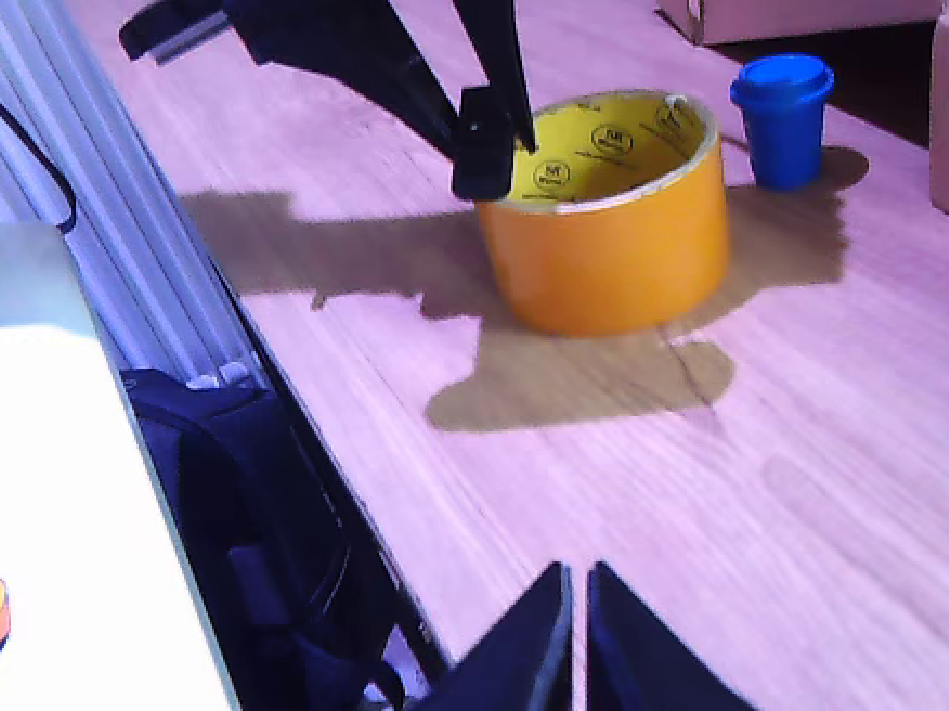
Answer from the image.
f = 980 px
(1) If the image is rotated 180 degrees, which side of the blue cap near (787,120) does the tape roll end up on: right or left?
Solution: right
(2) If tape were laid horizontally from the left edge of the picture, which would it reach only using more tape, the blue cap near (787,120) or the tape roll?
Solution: the blue cap
